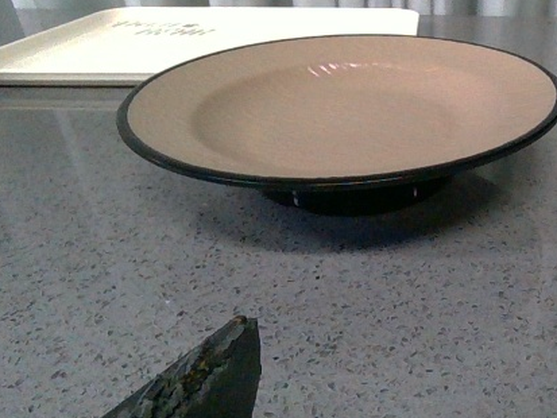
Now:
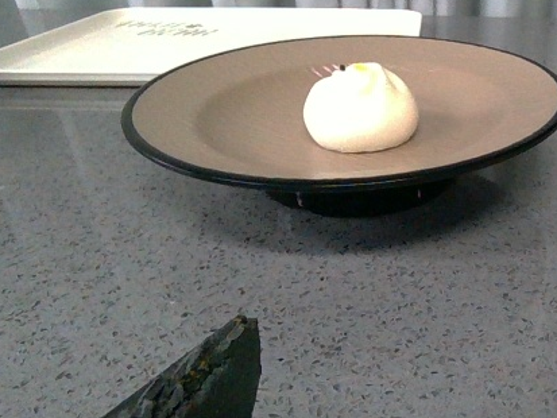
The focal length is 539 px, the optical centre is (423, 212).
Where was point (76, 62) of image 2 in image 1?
[72, 62]
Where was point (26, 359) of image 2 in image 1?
[21, 359]
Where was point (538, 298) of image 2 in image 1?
[534, 296]
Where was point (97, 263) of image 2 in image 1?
[93, 263]
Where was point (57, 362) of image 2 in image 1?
[52, 361]
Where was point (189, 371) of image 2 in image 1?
on the gripper
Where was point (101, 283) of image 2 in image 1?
[97, 283]
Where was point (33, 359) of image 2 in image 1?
[27, 358]
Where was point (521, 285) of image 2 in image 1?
[516, 283]
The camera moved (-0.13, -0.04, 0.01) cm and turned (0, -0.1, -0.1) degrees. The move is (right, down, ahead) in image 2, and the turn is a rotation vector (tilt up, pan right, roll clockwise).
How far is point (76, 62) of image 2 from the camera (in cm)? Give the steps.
Match in image 1: (72, 62)
Lens distortion: small
Corrected for the turn = (72, 62) rotated by (0, 0.1, 0.1) degrees = (74, 62)
Shift in x = 74 - 76 = -2 px, too small to triangulate
Depth ~ 49.5 cm
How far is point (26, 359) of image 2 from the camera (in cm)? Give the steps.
Match in image 1: (21, 359)
Lens distortion: too large to triangulate
Depth ~ 18.5 cm
